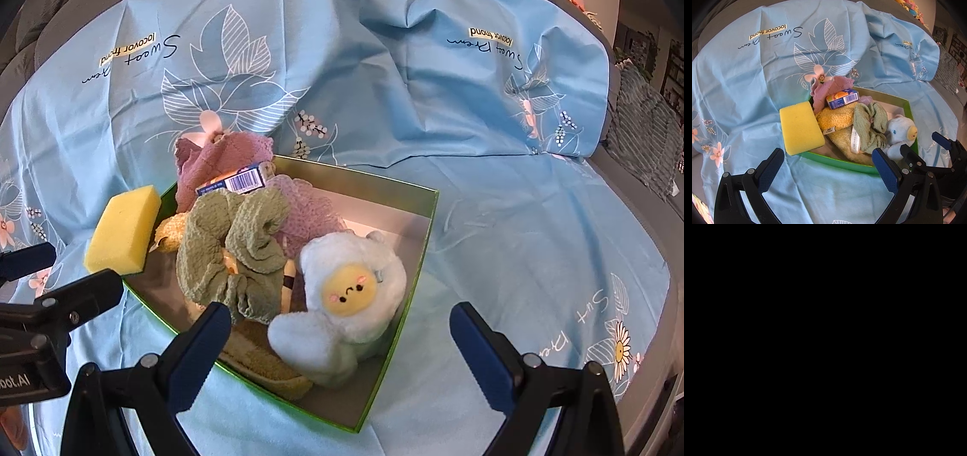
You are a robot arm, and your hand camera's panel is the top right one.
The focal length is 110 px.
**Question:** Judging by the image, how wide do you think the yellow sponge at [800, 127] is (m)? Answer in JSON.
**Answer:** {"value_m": 0.062}

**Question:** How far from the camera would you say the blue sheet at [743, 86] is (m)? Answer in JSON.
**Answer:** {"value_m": 0.201}

